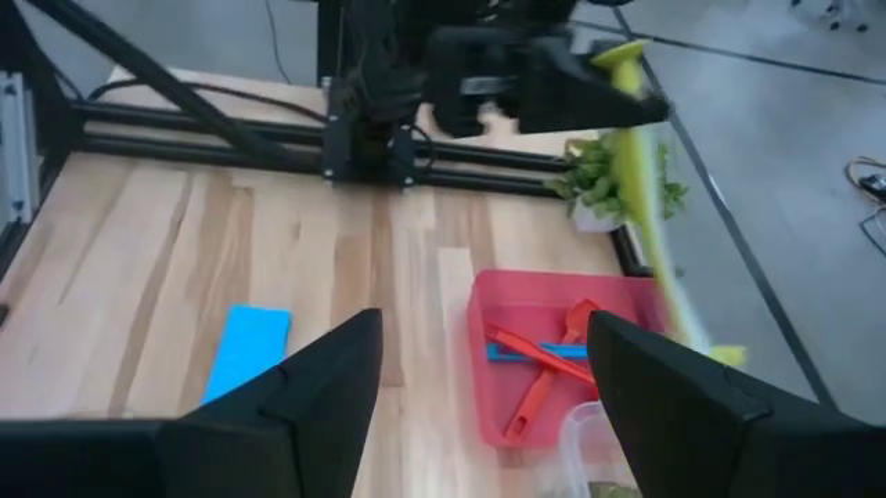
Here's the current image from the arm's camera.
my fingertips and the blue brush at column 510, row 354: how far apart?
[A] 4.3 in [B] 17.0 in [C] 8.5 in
B
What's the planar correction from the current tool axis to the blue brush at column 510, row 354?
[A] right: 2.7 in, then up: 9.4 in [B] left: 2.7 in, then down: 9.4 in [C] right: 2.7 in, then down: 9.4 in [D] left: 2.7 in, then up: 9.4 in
C
